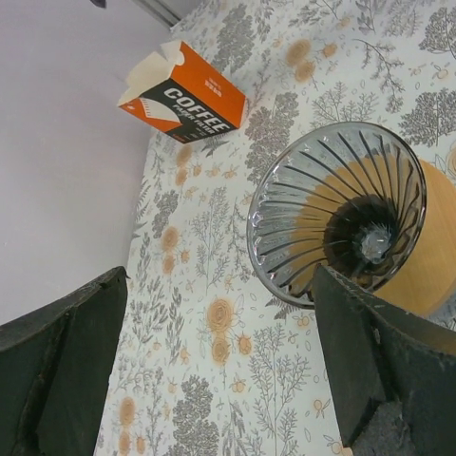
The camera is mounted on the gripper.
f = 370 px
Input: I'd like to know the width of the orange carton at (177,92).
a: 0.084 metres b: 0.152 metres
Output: b
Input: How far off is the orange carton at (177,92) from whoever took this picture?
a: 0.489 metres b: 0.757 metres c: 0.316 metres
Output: a
